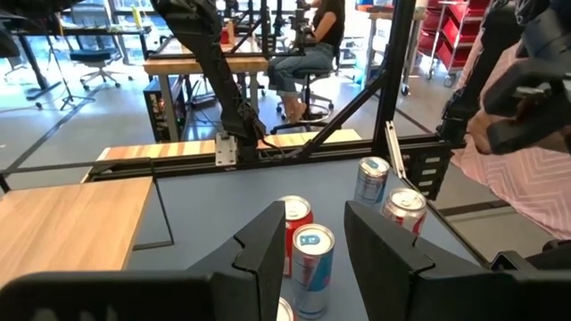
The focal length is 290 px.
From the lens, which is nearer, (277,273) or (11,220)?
(277,273)

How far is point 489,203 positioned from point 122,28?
13.909 ft

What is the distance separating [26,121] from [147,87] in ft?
5.364

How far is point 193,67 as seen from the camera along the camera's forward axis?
1.822 metres

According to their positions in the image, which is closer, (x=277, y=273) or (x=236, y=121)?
(x=277, y=273)

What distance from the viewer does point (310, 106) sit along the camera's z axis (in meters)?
2.998

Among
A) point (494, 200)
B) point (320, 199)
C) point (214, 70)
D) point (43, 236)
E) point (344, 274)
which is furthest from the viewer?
point (494, 200)

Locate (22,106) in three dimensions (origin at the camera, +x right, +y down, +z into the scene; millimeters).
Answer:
(-3098, -656, 3328)

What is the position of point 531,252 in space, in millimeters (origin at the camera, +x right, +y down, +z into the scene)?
(1396, 518, 1640)

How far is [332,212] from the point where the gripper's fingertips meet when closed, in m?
0.520

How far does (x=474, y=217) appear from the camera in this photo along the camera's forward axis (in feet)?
6.201

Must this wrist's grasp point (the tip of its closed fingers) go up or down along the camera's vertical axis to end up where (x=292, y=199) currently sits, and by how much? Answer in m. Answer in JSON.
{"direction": "down", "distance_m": 0.038}

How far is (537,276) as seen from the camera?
34 mm

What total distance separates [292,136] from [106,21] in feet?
12.848

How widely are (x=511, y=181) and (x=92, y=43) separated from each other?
4.729 meters

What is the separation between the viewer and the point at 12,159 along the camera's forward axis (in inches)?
93.69

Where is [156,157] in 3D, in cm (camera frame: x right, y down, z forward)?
(-36.4, -1.5, 79.3)

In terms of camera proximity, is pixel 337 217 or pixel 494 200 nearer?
pixel 337 217

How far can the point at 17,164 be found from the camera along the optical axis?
228.5 centimetres

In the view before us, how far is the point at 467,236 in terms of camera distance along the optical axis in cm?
173.2

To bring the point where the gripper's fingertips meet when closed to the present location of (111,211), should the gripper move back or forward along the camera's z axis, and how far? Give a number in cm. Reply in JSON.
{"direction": "forward", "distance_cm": 27.1}

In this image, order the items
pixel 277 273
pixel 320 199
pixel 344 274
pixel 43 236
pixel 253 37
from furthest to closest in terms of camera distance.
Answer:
pixel 253 37, pixel 320 199, pixel 344 274, pixel 43 236, pixel 277 273

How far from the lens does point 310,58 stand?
2.331 m

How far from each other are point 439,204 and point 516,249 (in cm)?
48.2

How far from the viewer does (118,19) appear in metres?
3.632

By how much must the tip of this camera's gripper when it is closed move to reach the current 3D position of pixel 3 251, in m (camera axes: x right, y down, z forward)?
(-0.328, 0.080, 0.209)

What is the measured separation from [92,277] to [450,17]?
15.809 feet
